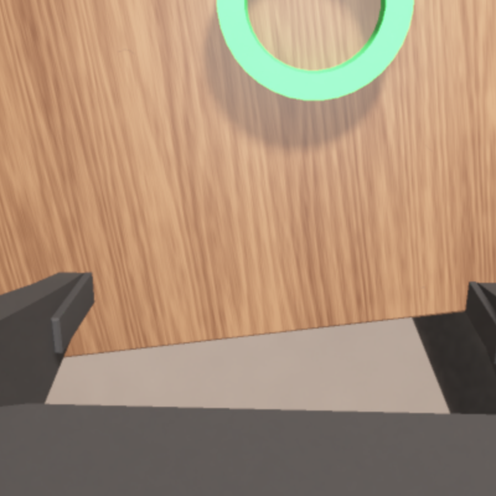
The roll of tape @ (316, 81) — how far ahead of the fingertips along the approach axis? Round it. 10 inches
With depth held fixed, what translation aligns the gripper with pixel (133, 293)? Round it. 4 inches to the left; 5 inches down
Tell me whether the roll of tape @ (316, 81) is left or right of the end effector. Right
Tell the distance of the fingers tips to pixel (110, 236). Round it. 13 inches
How far apart sideways are the gripper tips and pixel (164, 170), and in what direction? Round it. 3 inches to the left
how far in front of the tool tip is pixel (164, 170), along the approach
Round it. 11 inches
